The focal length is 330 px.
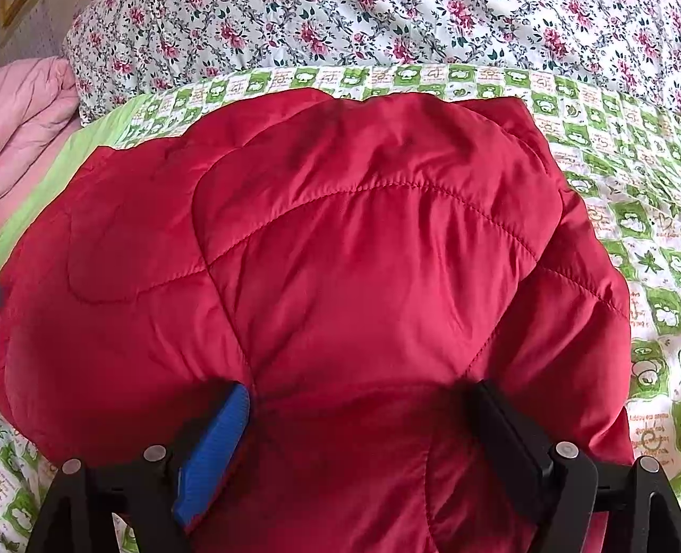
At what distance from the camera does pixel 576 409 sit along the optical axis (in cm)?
8.3

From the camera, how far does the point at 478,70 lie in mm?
370

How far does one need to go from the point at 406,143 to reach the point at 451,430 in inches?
4.91

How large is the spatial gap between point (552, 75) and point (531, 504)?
527mm

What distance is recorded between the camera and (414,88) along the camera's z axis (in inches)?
15.51

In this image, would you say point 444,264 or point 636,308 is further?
point 636,308

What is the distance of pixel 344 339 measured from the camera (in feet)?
0.328

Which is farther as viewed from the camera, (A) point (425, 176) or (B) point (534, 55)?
(B) point (534, 55)

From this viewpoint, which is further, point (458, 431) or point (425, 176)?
point (425, 176)

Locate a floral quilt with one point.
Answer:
(406, 2)

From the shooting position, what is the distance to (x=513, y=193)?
0.127 m

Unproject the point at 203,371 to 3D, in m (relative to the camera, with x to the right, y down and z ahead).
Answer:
(-0.047, 0.032, 0.101)

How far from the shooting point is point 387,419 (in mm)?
91

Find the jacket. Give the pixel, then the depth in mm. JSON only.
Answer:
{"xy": [352, 251], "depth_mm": 111}

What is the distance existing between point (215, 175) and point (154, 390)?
0.109 meters

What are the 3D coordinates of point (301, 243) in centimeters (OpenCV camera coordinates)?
(-1.4, -1.2, 11.5)

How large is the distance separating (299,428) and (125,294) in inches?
3.46

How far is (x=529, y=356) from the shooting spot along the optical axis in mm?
99

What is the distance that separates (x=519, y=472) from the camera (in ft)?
0.212
